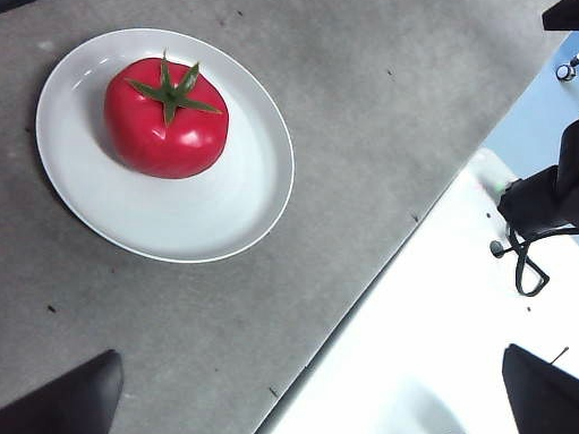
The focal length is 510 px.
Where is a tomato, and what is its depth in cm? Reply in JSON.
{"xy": [165, 115], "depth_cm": 33.2}
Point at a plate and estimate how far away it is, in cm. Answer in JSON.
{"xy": [206, 217], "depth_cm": 38.9}
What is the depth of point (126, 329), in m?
0.340
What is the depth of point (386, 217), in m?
0.480
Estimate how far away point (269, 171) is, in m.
0.426
